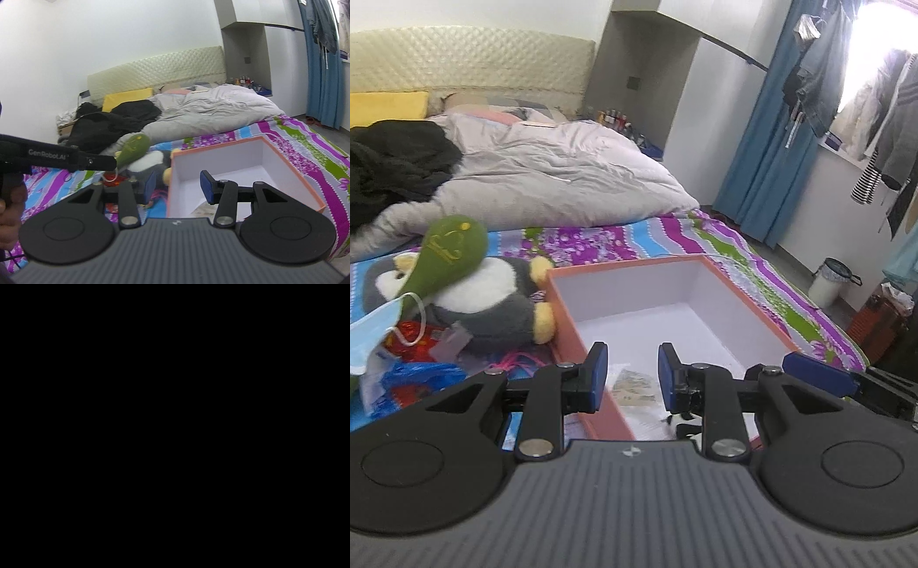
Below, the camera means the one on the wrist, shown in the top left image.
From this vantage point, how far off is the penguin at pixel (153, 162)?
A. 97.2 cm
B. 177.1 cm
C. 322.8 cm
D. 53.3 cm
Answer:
D
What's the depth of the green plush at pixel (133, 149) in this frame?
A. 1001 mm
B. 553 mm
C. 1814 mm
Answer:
B
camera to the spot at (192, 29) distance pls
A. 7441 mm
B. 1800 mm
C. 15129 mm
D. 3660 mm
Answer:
B
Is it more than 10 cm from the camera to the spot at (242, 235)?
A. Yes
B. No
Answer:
B
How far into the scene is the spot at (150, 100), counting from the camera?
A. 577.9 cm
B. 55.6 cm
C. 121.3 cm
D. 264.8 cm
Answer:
C
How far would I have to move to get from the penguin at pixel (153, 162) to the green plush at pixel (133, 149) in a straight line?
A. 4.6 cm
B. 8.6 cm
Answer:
B
